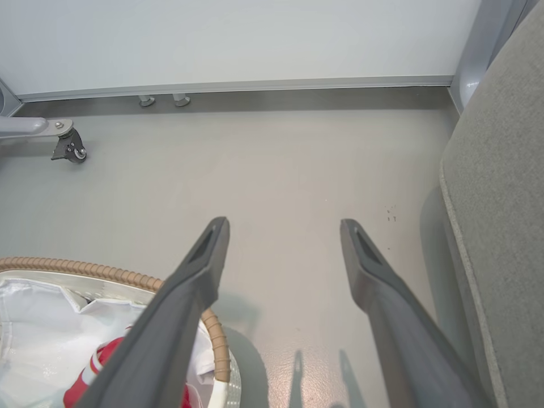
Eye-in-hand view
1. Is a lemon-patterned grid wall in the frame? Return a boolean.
False
2. Say the depth of the caster at [69, 147]. No need to be exact. (Use null if it's out of view.)
Approx. 53 cm
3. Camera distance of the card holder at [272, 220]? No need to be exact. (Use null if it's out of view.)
null
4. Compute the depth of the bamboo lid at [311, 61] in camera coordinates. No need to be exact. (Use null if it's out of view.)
null
